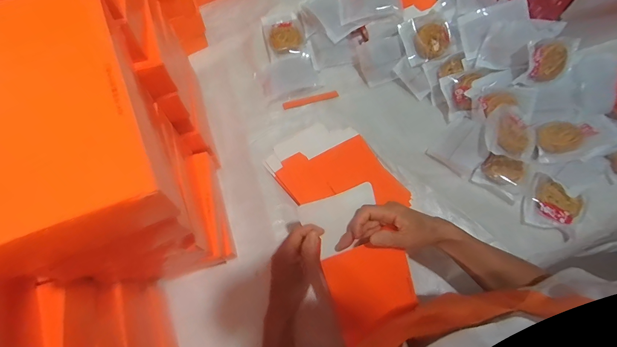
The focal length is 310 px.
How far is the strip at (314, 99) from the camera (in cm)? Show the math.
Edges: (282, 106), (338, 93)
True size: about 11.9 cm
Size in pixels = sqrt((338 - 282)^2 + (106 - 93)^2) = 57 px
Distance from the camera = focal length * true size / size in pixels = 310 * 11.9 / 57 = 64.7 cm
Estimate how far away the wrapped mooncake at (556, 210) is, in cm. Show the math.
Edges: (524, 195), (579, 218)
True size: about 10.2 cm
Size in pixels = sqrt((579 - 524)^2 + (218 - 195)^2) = 60 px
Distance from the camera = focal length * true size / size in pixels = 310 * 10.2 / 60 = 52.7 cm
